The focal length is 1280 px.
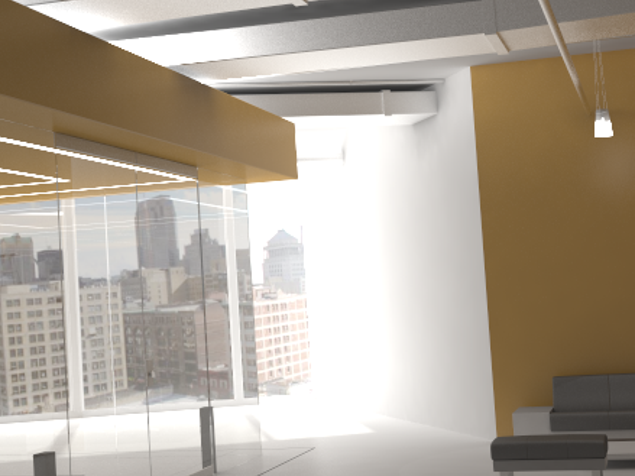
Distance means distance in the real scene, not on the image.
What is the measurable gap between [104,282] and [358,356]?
9.83 meters

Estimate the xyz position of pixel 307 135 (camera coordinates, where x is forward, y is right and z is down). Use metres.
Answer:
(21.17, -0.17, -1.70)

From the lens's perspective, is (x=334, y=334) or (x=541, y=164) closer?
(x=541, y=164)

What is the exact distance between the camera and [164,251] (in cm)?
1265

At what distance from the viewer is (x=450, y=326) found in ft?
54.6

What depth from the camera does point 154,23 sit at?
1212 centimetres

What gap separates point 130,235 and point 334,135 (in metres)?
9.75

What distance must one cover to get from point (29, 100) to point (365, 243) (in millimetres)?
11405

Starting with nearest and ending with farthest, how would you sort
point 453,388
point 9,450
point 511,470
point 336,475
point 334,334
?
point 9,450, point 511,470, point 336,475, point 453,388, point 334,334

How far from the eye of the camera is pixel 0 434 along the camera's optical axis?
9.22 m

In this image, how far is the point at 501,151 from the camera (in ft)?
50.8

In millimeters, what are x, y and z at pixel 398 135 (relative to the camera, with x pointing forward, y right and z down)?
(18218, 1141, -1458)

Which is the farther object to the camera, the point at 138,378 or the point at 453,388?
the point at 453,388

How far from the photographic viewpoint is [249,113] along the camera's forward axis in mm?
14047

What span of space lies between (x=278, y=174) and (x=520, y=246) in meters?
3.00

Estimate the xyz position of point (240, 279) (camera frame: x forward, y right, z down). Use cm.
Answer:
(1494, -90, 49)

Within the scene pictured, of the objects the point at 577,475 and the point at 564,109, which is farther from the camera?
the point at 564,109

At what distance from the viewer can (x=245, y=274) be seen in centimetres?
1512

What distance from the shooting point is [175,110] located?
11.8 meters

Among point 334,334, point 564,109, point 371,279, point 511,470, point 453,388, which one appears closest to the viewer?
point 511,470

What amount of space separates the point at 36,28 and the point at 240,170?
5383 millimetres

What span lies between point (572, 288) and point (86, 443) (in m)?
6.83

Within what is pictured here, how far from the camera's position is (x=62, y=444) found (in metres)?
10.2
